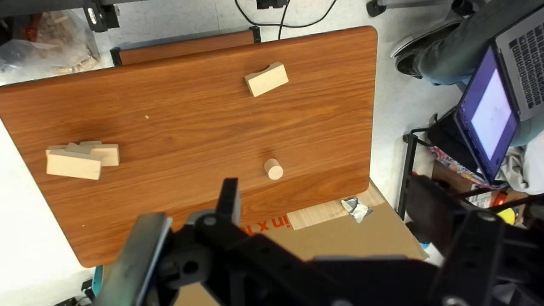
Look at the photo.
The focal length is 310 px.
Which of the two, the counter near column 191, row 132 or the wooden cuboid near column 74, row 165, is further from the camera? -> counter
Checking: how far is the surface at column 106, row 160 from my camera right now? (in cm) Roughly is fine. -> 44
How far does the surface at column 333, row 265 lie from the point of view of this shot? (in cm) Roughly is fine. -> 9
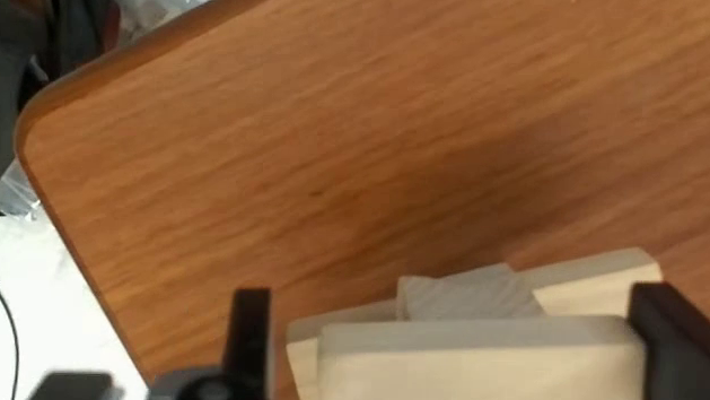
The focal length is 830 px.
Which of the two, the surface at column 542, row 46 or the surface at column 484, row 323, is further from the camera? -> surface at column 542, row 46
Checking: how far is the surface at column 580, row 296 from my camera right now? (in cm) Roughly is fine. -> 18
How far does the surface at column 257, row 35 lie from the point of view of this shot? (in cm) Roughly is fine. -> 22
